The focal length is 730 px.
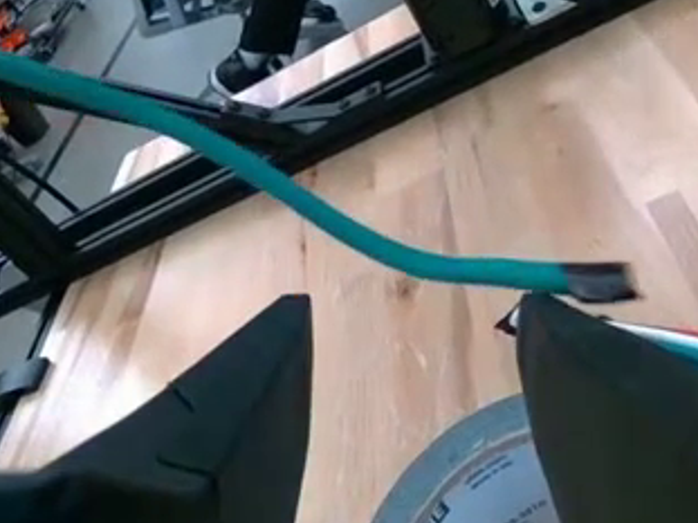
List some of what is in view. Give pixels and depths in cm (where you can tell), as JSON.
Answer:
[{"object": "small dark plug", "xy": [595, 281]}, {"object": "grey tape roll", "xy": [488, 521], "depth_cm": 19.9}]

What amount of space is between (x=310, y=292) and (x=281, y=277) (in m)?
0.03

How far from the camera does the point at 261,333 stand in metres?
0.09

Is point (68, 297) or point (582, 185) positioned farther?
point (68, 297)

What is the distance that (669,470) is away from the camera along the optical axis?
0.07 m

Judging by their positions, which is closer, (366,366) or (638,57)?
(366,366)

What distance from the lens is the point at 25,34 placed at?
14.591 ft

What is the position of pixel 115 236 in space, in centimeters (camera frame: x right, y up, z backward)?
(-17.7, 1.9, -54.8)

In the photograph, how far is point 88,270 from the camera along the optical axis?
1.863 ft

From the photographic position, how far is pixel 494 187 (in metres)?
0.38

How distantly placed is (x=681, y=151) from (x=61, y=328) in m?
0.43

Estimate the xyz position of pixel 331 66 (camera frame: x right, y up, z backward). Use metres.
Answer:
(-0.015, 0.164, -0.599)

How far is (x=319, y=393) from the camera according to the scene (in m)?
0.35

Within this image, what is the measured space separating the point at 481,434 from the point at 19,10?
201.82 inches

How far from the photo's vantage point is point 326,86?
52.6 centimetres

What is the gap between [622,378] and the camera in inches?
3.04

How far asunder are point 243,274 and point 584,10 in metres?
0.26

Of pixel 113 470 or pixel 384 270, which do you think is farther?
pixel 384 270
